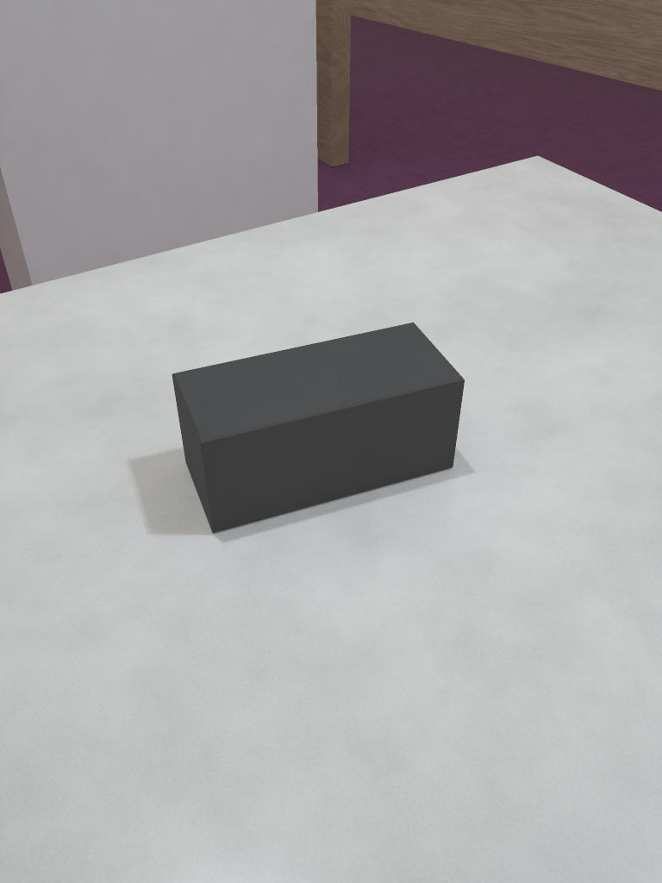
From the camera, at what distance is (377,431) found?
0.306m

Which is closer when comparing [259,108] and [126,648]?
[126,648]

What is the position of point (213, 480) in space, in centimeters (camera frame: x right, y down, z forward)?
(-4.3, 1.4, 29.0)

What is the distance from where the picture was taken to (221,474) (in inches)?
11.40

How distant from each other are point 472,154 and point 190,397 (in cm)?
225.7

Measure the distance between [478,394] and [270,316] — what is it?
0.125 m

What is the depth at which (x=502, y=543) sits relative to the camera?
304mm

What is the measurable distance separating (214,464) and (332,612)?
6.8 cm

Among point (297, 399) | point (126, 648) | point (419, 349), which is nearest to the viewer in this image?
point (126, 648)

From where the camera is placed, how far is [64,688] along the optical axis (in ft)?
0.838

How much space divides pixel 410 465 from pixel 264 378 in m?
0.071

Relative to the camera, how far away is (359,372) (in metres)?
0.309

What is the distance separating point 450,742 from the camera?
24.1cm

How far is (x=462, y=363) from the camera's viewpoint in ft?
1.301

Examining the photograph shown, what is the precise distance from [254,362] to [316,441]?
0.043 m

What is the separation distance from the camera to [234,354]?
0.402 meters

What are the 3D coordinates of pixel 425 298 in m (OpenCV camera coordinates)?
(0.053, -0.080, 0.445)

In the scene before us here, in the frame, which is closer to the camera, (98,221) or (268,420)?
(268,420)

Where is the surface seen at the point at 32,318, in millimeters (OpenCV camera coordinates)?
(-162, -67, 429)

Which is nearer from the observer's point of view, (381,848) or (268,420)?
(381,848)

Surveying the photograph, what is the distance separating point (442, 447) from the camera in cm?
32.5

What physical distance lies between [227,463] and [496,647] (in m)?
0.114

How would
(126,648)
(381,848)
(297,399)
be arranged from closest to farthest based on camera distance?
(381,848)
(126,648)
(297,399)
